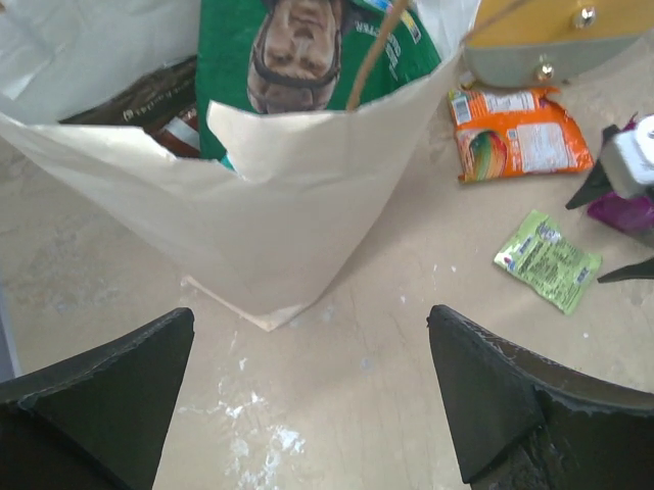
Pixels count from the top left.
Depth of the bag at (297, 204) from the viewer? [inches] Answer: about 9.6 in
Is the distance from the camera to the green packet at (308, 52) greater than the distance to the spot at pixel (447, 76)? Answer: yes
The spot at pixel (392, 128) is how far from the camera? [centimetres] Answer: about 21.0 cm
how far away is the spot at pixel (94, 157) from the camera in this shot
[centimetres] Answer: about 19.9 cm
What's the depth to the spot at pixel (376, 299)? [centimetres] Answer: about 45.6 cm
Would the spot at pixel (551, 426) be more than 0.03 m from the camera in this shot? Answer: yes
